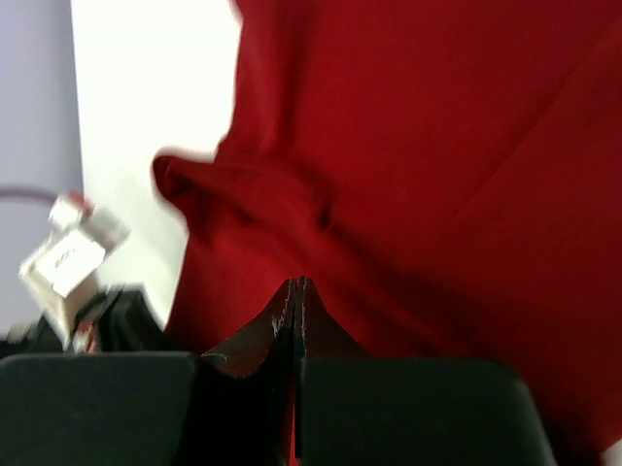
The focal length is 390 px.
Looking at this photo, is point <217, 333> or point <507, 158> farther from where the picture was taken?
point <217, 333>
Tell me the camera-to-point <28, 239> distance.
54.3 centimeters
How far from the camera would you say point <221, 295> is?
26.7 centimeters
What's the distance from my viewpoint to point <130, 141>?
36.7 centimeters
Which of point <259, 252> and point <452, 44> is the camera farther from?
point <259, 252>
